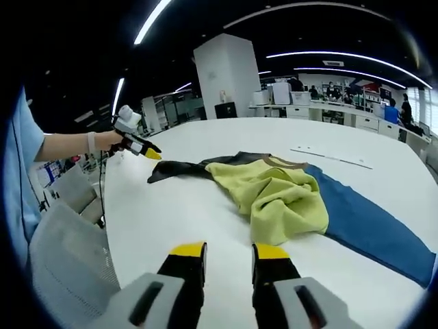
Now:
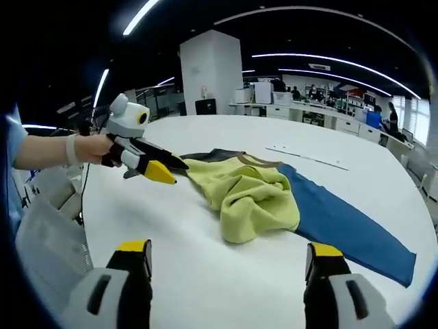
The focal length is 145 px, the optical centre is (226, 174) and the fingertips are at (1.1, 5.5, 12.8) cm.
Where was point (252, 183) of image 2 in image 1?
[282, 185]
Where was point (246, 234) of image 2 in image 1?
[277, 237]
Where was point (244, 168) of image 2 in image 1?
[272, 170]
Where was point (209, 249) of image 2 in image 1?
[239, 254]
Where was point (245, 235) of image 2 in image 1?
[275, 239]
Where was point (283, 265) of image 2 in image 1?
[313, 269]
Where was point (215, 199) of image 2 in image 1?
[244, 202]
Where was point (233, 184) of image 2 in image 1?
[262, 186]
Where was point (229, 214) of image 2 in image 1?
[260, 217]
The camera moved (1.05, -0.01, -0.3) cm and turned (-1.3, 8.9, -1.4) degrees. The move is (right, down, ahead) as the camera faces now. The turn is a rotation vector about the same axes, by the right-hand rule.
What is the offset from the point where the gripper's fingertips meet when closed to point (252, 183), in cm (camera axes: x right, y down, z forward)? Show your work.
Same point in image 1: (282, 185)
Lens distortion: small
Corrected for the turn = (282, 185) rotated by (1.3, -8.9, 1.4) degrees = (257, 182)
Parallax in x = 257 - 252 = 5 px, too small to triangulate
Depth ≈ 21.3 cm
Right of the camera ≈ 4.0 cm
Down from the camera ≈ 1.2 cm
Offset = (right, down, depth) - fingertips = (4.0, 1.2, 21.3) - (1.1, 5.5, 12.8) = (2.9, -4.3, 8.5) cm
Between the fingers? no
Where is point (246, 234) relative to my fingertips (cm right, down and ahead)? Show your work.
Same point in image 1: (277, 237)
Lens distortion: too large to triangulate
Depth ≈ 18.7 cm
Right of the camera ≈ 2.8 cm
Down from the camera ≈ 8.1 cm
Offset = (right, down, depth) - fingertips = (2.8, 8.1, 18.7) - (1.1, 5.5, 12.8) = (1.7, 2.6, 5.9) cm
Between the fingers? no
